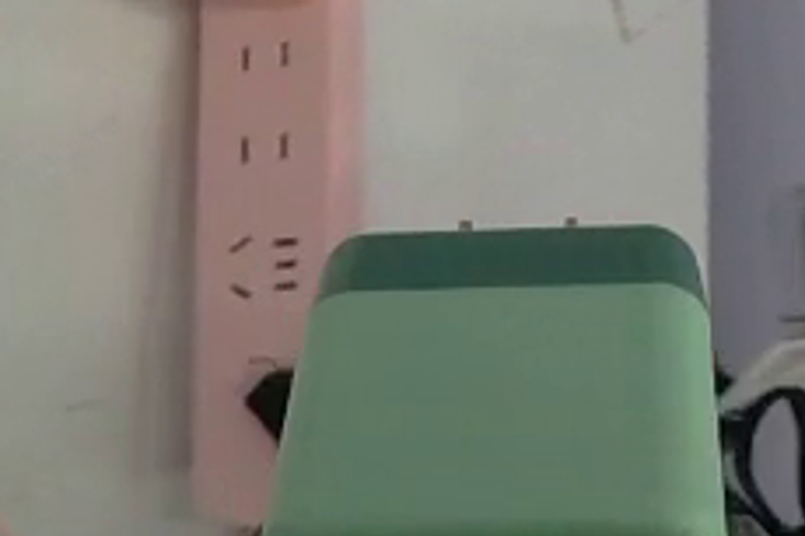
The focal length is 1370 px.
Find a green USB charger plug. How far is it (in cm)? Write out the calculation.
Pixel: (502, 418)
Endpoints: (278, 469), (719, 469)
Size in pixels = 719 - 278 = 441 px
True size ≈ 4.0 cm
Distance from the camera = focal length × true size / size in pixels = 1370 × 4.0 / 441 = 12.4 cm
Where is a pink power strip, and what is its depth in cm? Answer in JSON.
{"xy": [278, 155], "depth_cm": 40.3}
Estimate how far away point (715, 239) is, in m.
0.790
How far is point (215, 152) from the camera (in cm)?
41.1
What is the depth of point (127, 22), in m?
0.401
